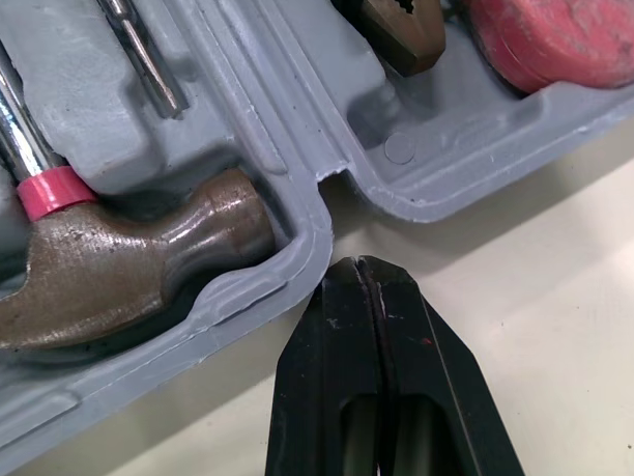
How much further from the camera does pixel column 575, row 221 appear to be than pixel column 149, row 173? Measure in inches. 0.9 inches
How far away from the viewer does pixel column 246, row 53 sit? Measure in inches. 3.5 inches
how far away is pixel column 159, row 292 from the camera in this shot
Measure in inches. 3.2 inches
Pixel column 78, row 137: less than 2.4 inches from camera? Nope
